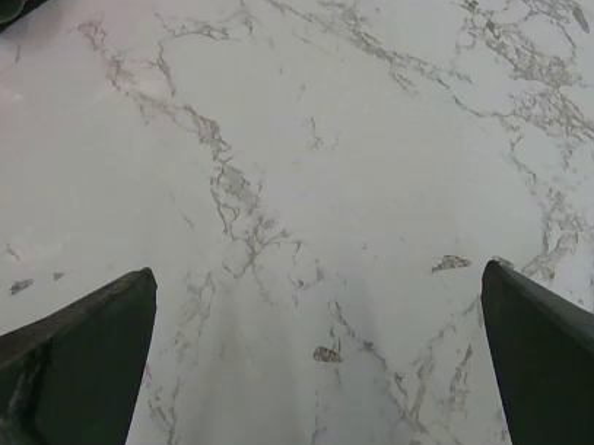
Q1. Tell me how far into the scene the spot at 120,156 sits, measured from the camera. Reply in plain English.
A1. Judging by eye, the spot at 120,156 is 262mm from the camera.

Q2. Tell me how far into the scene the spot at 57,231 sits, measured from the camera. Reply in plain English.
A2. Judging by eye, the spot at 57,231 is 245mm from the camera.

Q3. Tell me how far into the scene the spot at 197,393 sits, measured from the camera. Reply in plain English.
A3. Judging by eye, the spot at 197,393 is 210mm from the camera.

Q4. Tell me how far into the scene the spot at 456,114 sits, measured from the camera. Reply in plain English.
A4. Judging by eye, the spot at 456,114 is 263mm from the camera.

